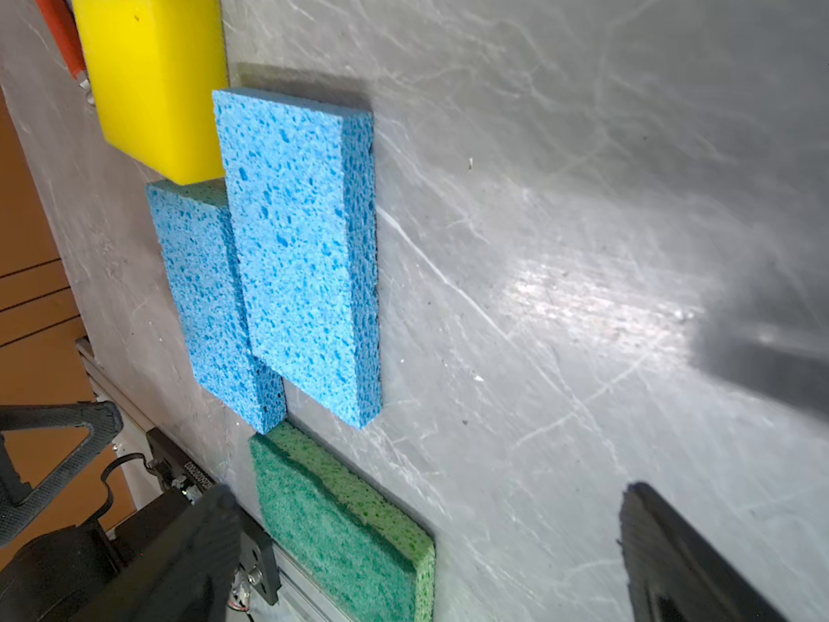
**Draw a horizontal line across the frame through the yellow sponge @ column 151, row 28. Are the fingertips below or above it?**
Below.

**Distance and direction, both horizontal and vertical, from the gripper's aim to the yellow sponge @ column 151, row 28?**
Left: 101 mm, up: 76 mm.

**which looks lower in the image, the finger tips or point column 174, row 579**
Point column 174, row 579.

